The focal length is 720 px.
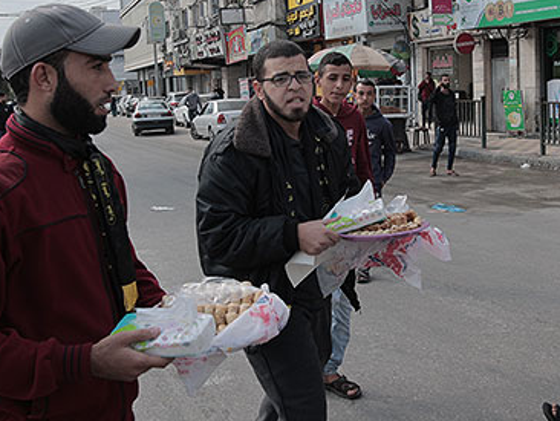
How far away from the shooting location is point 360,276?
6.38 meters

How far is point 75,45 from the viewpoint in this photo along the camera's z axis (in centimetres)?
185

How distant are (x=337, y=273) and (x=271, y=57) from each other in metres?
0.89

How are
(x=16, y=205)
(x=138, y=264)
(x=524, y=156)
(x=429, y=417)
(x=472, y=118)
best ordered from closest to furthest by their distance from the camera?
(x=16, y=205), (x=138, y=264), (x=429, y=417), (x=524, y=156), (x=472, y=118)

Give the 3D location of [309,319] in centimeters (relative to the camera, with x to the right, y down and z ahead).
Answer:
(12, 43, 287)

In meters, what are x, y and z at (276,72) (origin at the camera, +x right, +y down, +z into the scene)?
(-0.01, -0.54, 2.82)

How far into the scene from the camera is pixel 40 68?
6.08ft

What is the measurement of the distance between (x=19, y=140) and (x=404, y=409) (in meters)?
2.84

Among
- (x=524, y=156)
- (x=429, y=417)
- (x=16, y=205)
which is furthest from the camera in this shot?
(x=524, y=156)

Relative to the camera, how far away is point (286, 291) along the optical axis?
276cm

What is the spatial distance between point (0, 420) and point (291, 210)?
1.29 meters

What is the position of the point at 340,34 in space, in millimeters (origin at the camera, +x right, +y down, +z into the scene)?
(2143, -6227, 25292)

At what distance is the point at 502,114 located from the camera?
799 inches

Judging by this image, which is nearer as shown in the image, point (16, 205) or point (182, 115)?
point (16, 205)

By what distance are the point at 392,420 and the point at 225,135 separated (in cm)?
194

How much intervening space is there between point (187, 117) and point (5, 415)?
109ft

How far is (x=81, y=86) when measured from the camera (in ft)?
6.19

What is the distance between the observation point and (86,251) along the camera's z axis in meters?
1.87

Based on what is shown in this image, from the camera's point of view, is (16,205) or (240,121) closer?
(16,205)

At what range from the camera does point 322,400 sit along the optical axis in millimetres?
2767

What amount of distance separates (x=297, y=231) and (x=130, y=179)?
40.8ft

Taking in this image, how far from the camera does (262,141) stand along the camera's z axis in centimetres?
273

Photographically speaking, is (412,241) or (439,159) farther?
(439,159)
